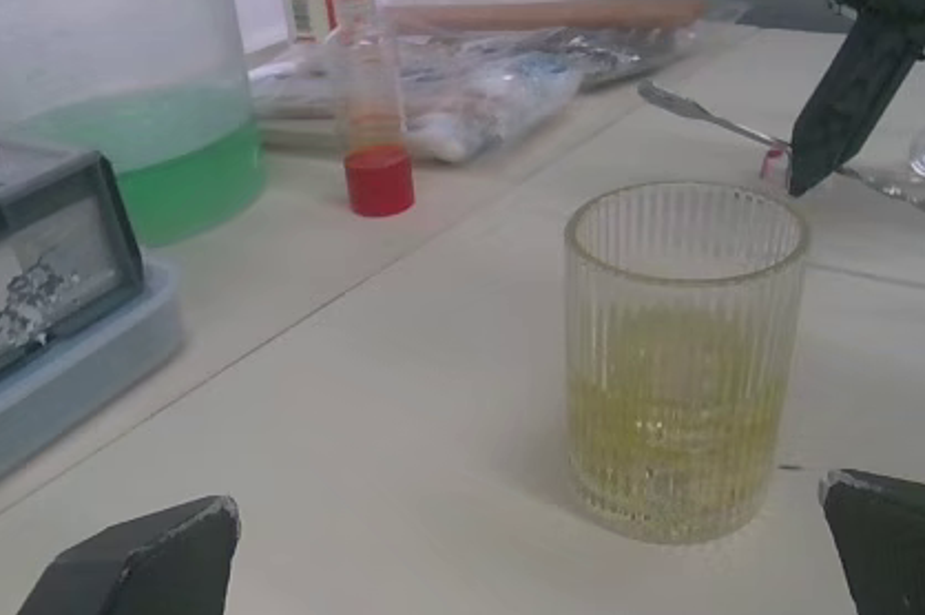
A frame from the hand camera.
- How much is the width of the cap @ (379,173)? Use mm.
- about 36 mm
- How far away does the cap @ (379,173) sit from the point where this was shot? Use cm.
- about 47.6 cm
